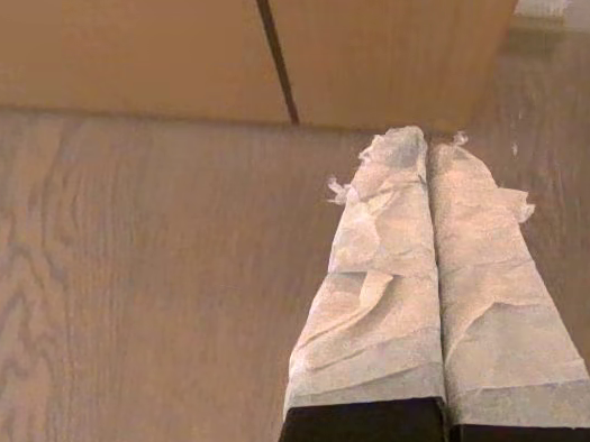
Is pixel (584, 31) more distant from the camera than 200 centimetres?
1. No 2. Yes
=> 1
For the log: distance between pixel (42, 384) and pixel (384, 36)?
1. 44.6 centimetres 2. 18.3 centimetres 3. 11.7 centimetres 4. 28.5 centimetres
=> 1
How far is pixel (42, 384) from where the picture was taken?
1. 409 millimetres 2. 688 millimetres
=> 2
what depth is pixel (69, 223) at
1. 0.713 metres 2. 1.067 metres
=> 1
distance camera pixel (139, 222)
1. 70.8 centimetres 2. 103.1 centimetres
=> 1
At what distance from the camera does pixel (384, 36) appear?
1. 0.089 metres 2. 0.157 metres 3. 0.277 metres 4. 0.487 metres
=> 4
